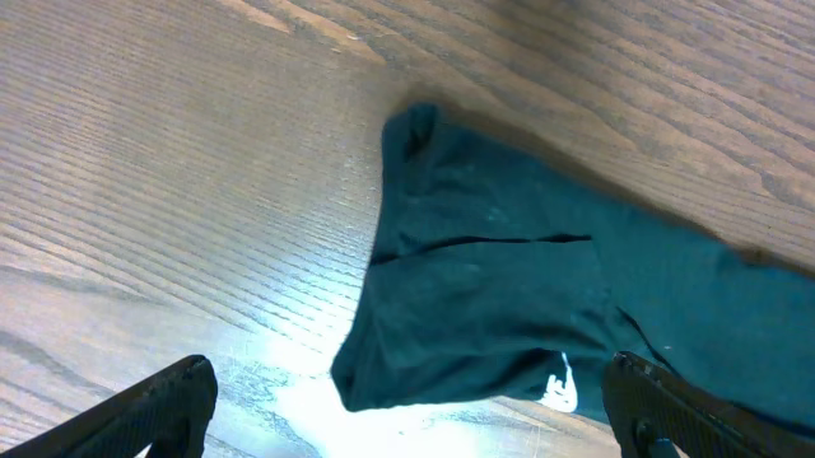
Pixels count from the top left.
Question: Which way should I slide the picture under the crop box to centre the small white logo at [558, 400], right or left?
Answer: Left.

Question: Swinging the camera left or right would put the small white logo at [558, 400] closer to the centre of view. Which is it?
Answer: Right.

